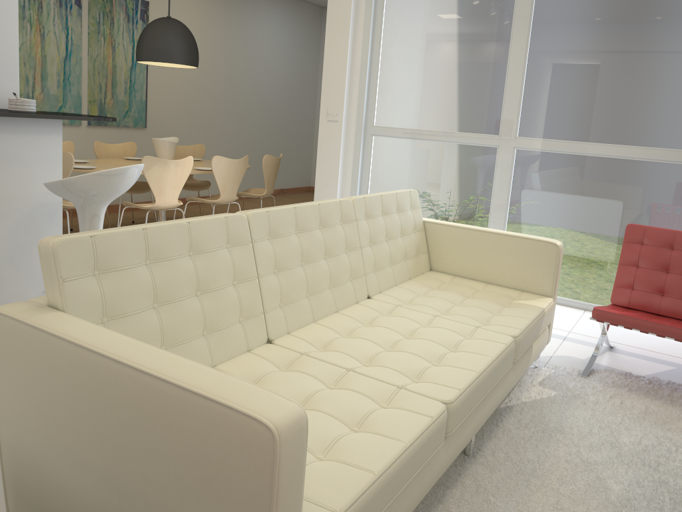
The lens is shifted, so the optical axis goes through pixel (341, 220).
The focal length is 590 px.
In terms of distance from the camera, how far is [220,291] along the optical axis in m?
2.04

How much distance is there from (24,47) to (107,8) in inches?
44.0

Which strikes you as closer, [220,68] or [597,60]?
[597,60]

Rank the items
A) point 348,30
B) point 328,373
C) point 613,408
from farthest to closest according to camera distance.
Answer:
point 348,30 → point 613,408 → point 328,373

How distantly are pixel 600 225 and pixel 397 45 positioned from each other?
7.39 feet

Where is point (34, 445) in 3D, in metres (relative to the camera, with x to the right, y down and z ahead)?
(-0.78, 0.57, 1.50)

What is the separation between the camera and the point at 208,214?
7.54 m

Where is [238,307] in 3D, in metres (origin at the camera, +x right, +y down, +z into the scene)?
(-0.37, 0.31, 2.11)

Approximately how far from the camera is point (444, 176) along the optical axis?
506 cm

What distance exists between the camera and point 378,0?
17.1 feet

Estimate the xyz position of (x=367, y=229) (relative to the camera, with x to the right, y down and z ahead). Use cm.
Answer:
(14, 4, 297)

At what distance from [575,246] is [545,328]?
1616 millimetres

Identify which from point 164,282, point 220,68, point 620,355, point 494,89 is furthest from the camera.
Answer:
point 220,68

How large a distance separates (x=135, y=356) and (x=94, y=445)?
257mm

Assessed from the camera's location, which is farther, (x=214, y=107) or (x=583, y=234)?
(x=214, y=107)

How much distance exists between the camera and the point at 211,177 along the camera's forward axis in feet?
27.8

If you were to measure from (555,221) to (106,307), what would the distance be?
3.78 metres

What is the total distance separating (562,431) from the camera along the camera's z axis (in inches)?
103

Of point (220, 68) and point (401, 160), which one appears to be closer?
point (401, 160)

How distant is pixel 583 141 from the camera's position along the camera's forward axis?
445cm

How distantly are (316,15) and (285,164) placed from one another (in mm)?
2588

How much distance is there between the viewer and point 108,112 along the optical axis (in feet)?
22.4

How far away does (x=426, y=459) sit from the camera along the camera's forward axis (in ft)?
5.66
